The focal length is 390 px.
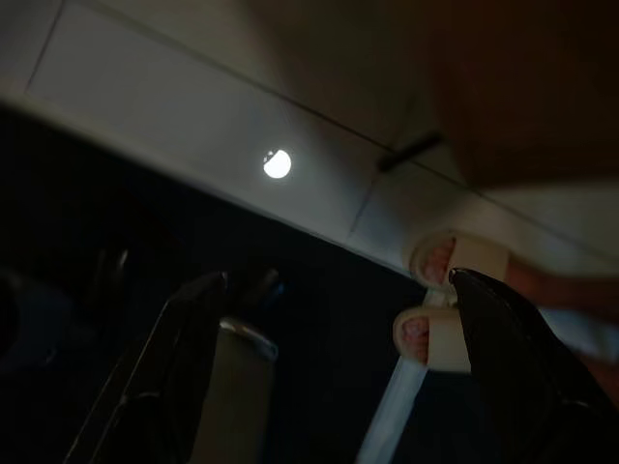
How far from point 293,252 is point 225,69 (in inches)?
12.90

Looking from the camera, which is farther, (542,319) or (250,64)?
(250,64)

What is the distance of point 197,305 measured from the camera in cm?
8.5

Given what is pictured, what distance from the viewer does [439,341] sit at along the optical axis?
612 mm

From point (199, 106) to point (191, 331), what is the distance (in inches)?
24.85

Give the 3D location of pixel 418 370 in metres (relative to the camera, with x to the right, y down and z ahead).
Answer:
(0.185, 0.244, 0.663)

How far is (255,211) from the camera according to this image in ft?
2.14

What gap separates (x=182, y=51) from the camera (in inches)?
25.55

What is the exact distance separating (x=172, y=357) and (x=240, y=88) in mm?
645

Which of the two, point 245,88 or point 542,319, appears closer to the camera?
point 542,319

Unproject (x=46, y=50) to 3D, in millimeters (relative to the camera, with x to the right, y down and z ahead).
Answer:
(-422, -283, 629)

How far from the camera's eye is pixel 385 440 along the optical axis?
2.154ft

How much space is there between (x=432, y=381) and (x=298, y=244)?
1.071 feet

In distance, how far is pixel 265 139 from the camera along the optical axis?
0.66m

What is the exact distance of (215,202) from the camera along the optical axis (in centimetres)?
64.8

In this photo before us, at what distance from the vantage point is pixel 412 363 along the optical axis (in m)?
0.66

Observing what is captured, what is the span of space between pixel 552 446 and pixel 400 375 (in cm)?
64.1

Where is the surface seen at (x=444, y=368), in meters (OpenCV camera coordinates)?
(0.215, 0.226, 0.622)

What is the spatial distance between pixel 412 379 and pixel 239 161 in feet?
1.54

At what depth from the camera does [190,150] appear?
25.47 inches
